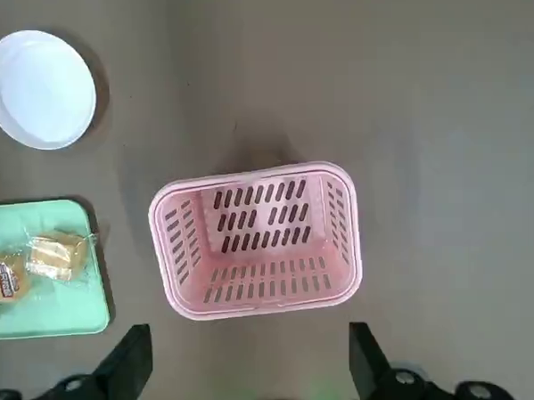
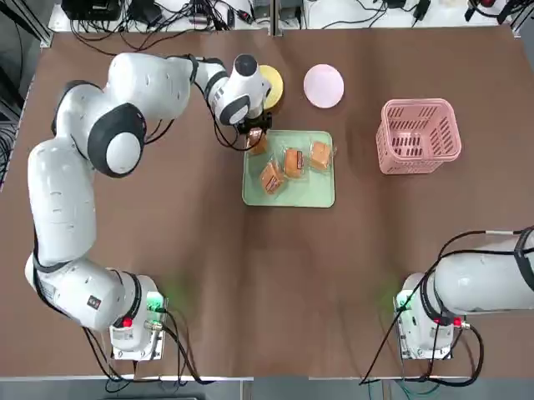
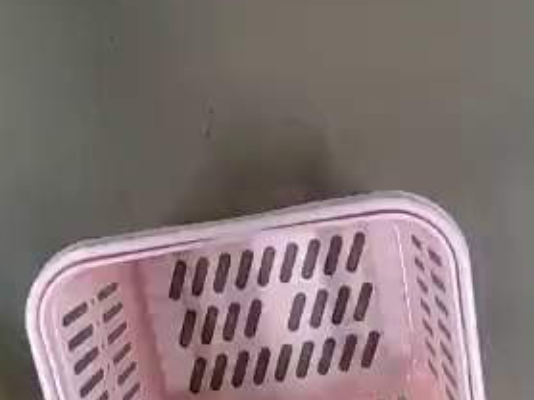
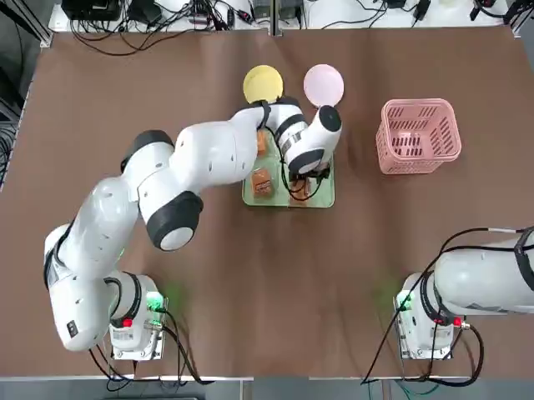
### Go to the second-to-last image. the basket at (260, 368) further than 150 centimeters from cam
No

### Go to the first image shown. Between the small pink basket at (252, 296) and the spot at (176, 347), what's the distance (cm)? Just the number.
26.9

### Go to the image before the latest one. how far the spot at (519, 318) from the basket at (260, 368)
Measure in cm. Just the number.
21.7

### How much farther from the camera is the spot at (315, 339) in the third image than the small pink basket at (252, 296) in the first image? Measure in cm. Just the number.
9.2

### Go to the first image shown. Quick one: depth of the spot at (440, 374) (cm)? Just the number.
66.0

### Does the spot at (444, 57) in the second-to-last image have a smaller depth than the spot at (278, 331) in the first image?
Yes

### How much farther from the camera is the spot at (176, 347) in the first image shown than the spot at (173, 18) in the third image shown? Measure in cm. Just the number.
9.1

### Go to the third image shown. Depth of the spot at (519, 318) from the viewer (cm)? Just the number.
58.8

